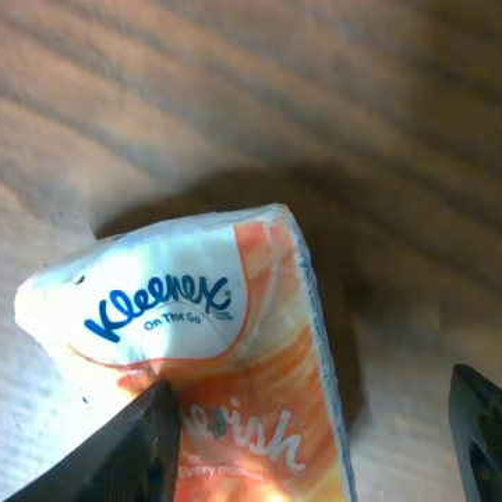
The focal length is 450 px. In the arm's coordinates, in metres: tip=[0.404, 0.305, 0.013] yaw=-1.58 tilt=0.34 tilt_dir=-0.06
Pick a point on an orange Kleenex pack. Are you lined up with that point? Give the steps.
Orange Kleenex pack: at (195, 321)
Spot straight below the gripper: (300, 415)
Offset right in the picture: about -0.020 m
Offset up in the picture: about 0.021 m
Picture right, in the arm's axes = (cos(yaw), sin(yaw)) = (cos(-1.58), sin(-1.58)) = (-0.009, -1.000)
Picture up, in the arm's axes = (-sin(yaw), cos(yaw)) = (1.000, -0.009)
Move = offset right * picture right + offset up * picture up = -0.020 * (-0.009, -1.000) + 0.021 * (1.000, -0.009) = (0.021, 0.020) m
New position = tip + move = (0.404, 0.305) + (0.021, 0.020) = (0.425, 0.325) m
Length of the move = sqrt(0.021^2 + 0.020^2) = 0.029 m
Lined up (within 0.02 m)? 0.029 >= 0.02, so no
